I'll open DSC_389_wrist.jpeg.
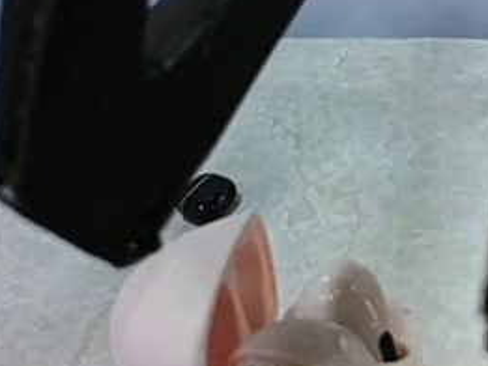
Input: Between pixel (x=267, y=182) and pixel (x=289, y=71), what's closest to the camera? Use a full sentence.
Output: Of pixel (x=289, y=71) and pixel (x=267, y=182), the one nearer the lens is pixel (x=267, y=182).
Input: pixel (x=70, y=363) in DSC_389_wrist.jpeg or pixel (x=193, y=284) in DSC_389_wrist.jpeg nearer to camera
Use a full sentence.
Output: Out of pixel (x=70, y=363) in DSC_389_wrist.jpeg and pixel (x=193, y=284) in DSC_389_wrist.jpeg, closest to the camera is pixel (x=193, y=284) in DSC_389_wrist.jpeg.
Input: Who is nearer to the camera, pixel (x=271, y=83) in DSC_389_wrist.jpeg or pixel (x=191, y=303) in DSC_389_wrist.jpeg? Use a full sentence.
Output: Of the two, pixel (x=271, y=83) in DSC_389_wrist.jpeg and pixel (x=191, y=303) in DSC_389_wrist.jpeg, the one nearest the camera is pixel (x=191, y=303) in DSC_389_wrist.jpeg.
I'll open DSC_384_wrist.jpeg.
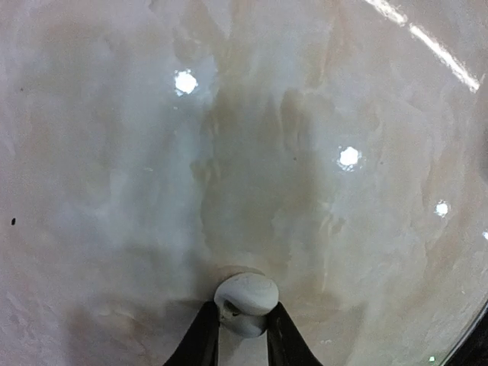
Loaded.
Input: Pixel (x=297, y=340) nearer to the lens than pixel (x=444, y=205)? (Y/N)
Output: Y
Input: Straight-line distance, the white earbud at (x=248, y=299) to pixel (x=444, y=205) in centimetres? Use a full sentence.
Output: The straight-line distance between the white earbud at (x=248, y=299) and pixel (x=444, y=205) is 9.7 centimeters.
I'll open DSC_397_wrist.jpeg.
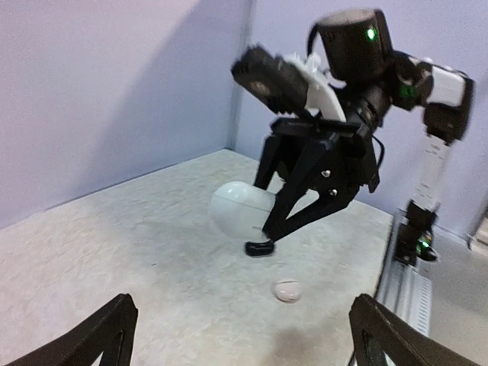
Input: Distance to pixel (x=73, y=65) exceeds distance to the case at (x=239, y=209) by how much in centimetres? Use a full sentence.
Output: The depth of pixel (x=73, y=65) minus the depth of the case at (x=239, y=209) comes out to 31.1 centimeters.
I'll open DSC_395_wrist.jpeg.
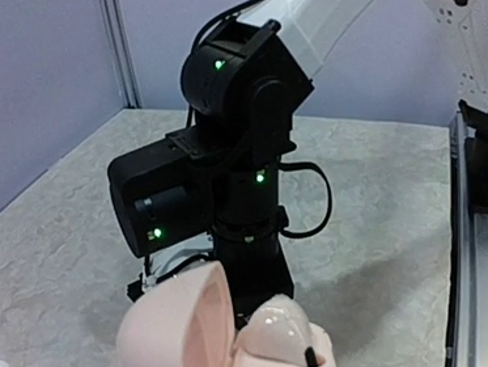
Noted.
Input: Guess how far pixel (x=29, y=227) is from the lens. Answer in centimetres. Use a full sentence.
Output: The camera is separated from pixel (x=29, y=227) by 65.0 centimeters.
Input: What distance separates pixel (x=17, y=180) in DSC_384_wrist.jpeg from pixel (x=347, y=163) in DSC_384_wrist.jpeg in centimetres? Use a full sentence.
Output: Pixel (x=347, y=163) in DSC_384_wrist.jpeg lies at a distance from pixel (x=17, y=180) in DSC_384_wrist.jpeg of about 12.6 centimeters.
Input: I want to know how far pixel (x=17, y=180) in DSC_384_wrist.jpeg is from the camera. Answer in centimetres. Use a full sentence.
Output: Seen from the camera, pixel (x=17, y=180) in DSC_384_wrist.jpeg lies at a depth of 7.6 centimeters.
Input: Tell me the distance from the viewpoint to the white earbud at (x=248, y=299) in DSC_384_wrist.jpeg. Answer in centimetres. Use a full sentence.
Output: The z-distance from the camera to the white earbud at (x=248, y=299) in DSC_384_wrist.jpeg is 8.5 centimeters.
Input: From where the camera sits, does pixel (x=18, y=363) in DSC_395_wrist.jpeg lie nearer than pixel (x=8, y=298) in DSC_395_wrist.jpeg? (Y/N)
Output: Y
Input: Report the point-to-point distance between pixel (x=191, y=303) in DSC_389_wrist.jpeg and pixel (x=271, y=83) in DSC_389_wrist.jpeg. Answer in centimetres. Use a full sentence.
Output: Pixel (x=191, y=303) in DSC_389_wrist.jpeg and pixel (x=271, y=83) in DSC_389_wrist.jpeg are 68.2 centimeters apart.
